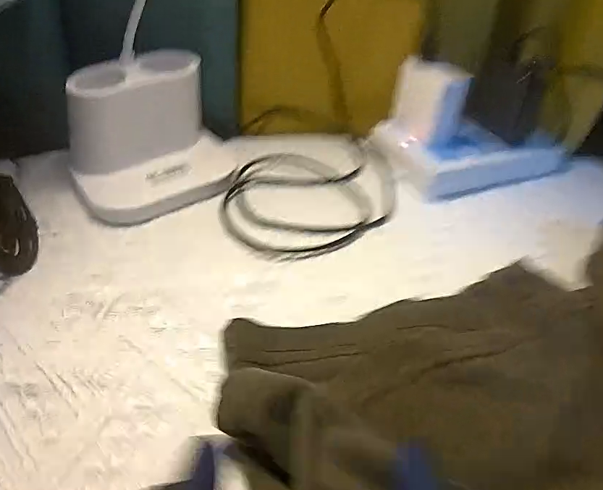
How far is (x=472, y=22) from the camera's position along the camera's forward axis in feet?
0.994

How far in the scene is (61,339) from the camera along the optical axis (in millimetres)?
182

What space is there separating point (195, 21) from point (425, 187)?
0.638ft

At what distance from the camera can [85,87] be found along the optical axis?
0.241 meters

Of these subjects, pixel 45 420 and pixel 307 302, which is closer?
pixel 45 420

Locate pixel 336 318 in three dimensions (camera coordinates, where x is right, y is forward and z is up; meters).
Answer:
(0.017, 0.211, -0.035)

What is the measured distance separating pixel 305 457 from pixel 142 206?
176 millimetres

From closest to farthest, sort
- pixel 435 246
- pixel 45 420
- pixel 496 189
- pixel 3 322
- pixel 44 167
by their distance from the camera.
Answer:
pixel 45 420 < pixel 3 322 < pixel 435 246 < pixel 44 167 < pixel 496 189

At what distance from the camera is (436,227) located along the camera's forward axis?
0.914 feet

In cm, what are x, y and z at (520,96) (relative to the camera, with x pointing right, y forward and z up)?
(16.7, 30.4, 12.4)

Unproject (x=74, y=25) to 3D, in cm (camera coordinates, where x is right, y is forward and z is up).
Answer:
(-14.7, 24.1, 15.3)

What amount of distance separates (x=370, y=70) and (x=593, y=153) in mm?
292

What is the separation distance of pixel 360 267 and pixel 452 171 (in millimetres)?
112

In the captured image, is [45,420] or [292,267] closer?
[45,420]

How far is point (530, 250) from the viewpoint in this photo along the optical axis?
0.898ft

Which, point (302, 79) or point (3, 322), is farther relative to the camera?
point (302, 79)

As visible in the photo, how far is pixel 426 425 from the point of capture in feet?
0.503

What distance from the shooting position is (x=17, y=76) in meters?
0.242

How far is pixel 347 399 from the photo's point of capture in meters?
0.165

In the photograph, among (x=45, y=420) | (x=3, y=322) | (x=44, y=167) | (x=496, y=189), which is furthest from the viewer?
(x=496, y=189)

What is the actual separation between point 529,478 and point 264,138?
293 millimetres

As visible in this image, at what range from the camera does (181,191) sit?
0.261 m

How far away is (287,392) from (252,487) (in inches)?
1.48
